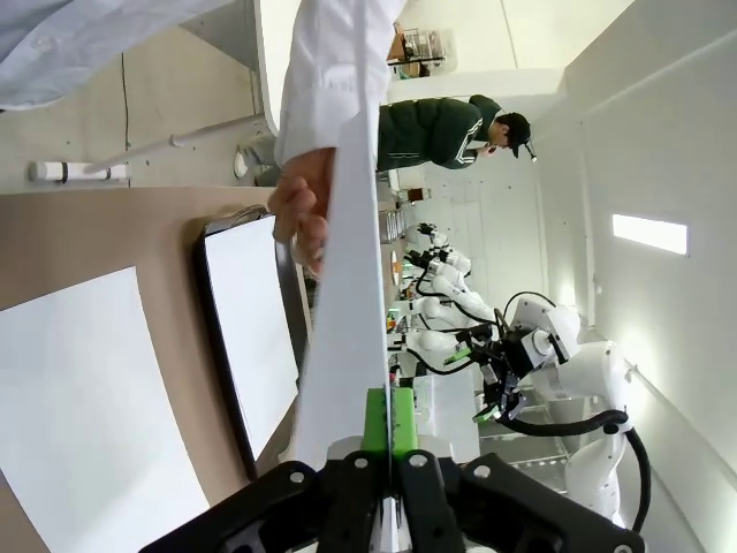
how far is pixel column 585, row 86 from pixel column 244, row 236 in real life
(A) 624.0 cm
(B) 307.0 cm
B

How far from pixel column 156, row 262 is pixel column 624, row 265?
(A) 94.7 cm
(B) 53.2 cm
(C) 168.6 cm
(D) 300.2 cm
D

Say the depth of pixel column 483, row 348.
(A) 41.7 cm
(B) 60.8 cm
B

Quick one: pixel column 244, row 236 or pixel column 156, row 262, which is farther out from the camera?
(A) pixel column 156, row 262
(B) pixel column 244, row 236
B

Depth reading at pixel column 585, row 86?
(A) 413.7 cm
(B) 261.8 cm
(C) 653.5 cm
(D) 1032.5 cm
B

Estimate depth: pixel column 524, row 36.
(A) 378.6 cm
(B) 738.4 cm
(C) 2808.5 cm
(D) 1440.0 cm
A

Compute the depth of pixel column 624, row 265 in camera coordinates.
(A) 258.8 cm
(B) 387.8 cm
A

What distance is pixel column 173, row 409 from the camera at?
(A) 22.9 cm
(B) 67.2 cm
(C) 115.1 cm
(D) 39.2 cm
D

